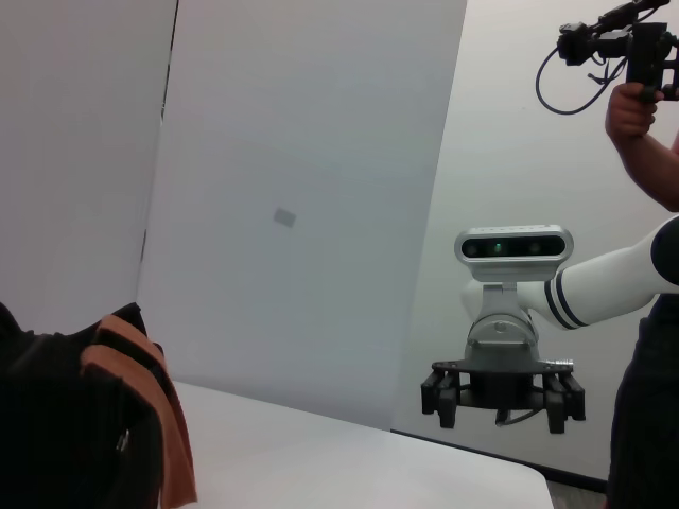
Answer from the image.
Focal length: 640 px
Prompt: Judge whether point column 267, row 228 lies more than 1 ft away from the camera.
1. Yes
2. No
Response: 1. Yes

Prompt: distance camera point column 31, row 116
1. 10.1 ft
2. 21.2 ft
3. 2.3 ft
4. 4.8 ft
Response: 3. 2.3 ft

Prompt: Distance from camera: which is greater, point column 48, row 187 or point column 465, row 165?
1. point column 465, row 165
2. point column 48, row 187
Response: 1. point column 465, row 165

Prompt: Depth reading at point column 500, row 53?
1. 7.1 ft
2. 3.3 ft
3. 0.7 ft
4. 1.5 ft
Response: 1. 7.1 ft

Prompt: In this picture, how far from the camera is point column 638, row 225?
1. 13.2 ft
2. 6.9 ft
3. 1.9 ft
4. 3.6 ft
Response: 2. 6.9 ft

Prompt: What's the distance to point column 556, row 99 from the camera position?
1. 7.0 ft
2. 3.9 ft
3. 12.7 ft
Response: 1. 7.0 ft

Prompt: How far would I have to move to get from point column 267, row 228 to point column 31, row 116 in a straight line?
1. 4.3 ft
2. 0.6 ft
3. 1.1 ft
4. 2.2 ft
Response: 3. 1.1 ft

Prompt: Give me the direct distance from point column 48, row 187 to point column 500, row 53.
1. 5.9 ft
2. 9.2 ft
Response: 1. 5.9 ft

